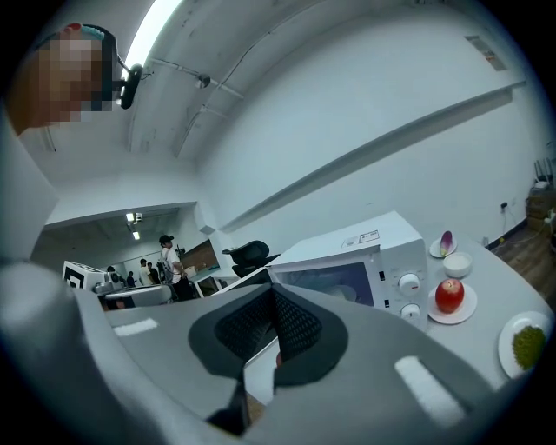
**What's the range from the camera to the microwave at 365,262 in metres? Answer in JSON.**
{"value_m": 0.24}

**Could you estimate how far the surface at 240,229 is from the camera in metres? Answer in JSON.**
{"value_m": 2.18}

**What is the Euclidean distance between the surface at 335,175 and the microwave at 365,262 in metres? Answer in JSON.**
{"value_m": 1.19}

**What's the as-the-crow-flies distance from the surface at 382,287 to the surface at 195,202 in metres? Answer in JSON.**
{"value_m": 2.85}

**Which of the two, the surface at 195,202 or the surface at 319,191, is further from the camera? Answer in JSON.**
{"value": "surface at 195,202"}

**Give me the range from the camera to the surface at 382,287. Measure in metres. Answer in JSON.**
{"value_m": 0.22}

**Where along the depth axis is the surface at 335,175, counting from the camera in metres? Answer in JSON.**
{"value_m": 1.21}

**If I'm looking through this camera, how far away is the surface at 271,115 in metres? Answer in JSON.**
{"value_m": 1.32}

